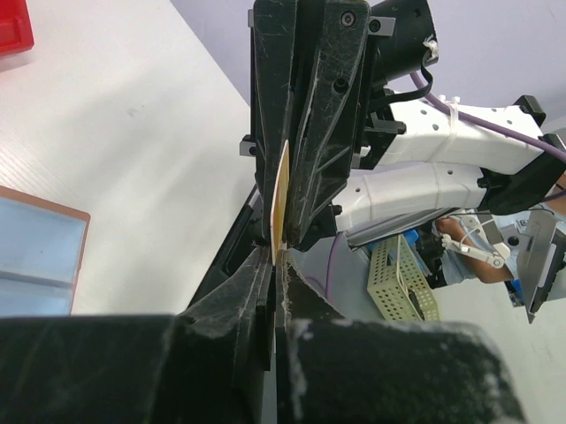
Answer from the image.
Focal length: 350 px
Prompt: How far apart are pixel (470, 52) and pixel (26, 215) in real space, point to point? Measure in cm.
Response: 72.6 centimeters

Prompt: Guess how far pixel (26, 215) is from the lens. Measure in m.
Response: 0.297 meters

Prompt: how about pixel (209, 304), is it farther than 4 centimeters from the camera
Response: Yes

